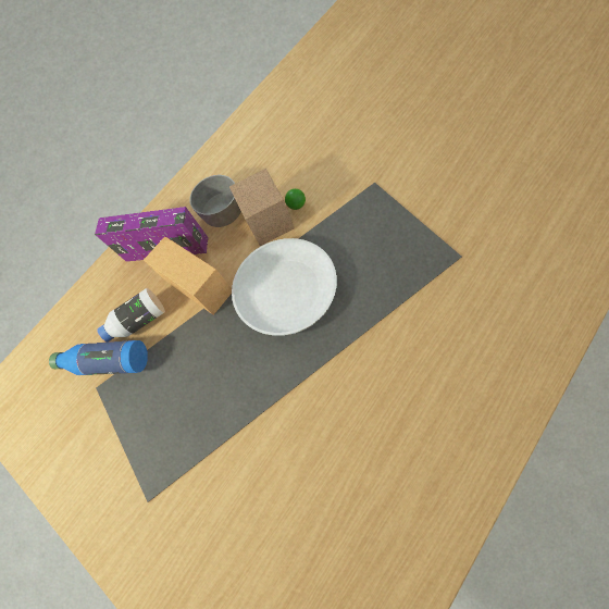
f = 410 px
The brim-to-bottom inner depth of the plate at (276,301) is 2.1 cm.
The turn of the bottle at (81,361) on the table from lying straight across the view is 1 deg.
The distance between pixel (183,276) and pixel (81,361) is 22.4 cm.
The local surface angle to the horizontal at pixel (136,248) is 90 deg.
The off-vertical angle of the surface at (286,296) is 90 deg.
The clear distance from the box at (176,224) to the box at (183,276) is 1.1 cm.
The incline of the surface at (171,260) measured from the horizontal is 0 deg.
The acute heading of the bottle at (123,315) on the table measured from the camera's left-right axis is 33 deg.
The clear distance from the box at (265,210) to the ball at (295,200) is 0.7 cm.
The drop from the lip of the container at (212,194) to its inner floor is 4.5 cm.
